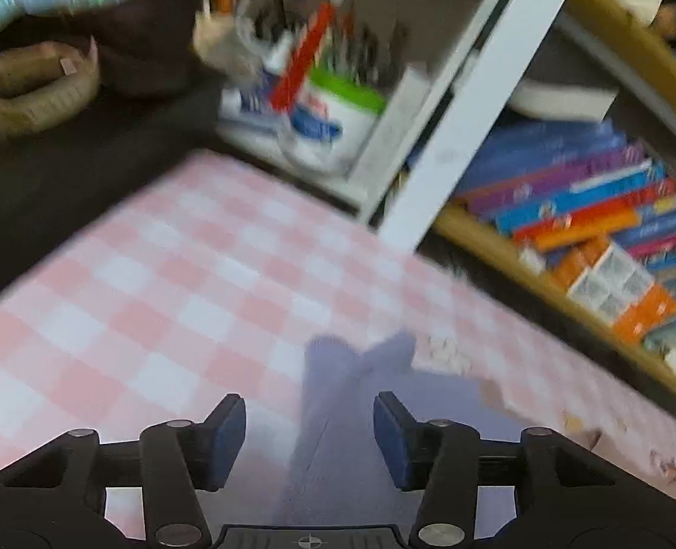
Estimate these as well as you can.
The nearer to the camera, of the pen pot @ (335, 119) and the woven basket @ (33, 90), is the woven basket.
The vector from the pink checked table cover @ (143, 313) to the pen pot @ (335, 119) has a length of 31 cm.
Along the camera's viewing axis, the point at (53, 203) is 21 cm out.
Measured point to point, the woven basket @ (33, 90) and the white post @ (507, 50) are 37 cm apart.
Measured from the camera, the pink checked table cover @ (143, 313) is 21 cm away.
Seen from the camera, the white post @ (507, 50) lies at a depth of 34 cm.
